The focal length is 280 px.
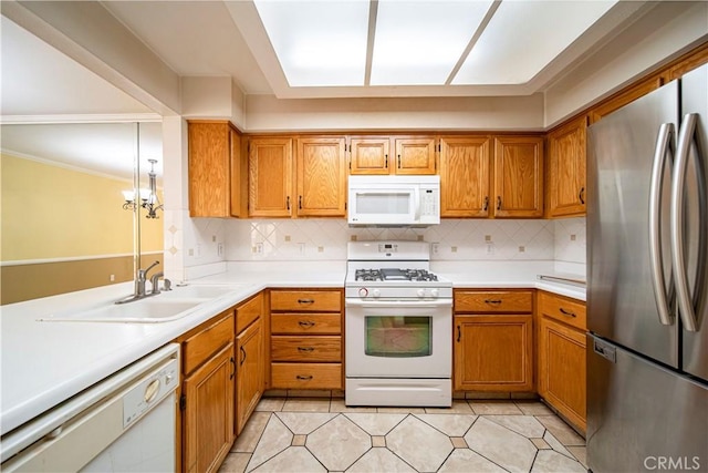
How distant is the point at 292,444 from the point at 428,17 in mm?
2475

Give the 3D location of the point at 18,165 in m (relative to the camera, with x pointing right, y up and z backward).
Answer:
(-2.55, 0.54, -2.12)

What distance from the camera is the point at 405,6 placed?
4.45 ft

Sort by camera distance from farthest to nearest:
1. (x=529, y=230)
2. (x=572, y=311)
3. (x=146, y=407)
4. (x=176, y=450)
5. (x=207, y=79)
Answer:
(x=529, y=230), (x=207, y=79), (x=572, y=311), (x=176, y=450), (x=146, y=407)

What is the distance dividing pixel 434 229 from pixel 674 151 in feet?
5.79

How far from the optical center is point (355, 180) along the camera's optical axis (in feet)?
7.54

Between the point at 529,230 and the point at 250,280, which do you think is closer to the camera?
the point at 250,280

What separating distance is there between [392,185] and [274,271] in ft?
4.37

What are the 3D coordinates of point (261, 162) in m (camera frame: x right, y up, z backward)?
(-0.81, 0.65, -2.43)

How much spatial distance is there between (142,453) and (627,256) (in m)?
1.83

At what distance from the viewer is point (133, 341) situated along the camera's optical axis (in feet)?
2.83

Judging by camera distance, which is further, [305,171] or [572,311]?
[305,171]

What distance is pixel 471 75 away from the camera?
192 cm

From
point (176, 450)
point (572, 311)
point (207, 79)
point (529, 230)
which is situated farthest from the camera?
point (529, 230)

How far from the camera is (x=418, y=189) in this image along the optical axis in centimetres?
227

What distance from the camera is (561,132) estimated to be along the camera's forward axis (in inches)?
87.1

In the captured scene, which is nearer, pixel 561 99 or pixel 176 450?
pixel 176 450

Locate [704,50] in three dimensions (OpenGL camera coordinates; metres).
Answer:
(1.61, 0.86, -1.28)

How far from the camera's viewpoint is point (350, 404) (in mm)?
2002

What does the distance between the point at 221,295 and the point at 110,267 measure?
136 centimetres

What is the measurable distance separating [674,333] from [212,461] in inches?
75.7

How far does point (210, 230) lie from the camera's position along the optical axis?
8.01 ft

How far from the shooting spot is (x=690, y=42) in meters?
1.28
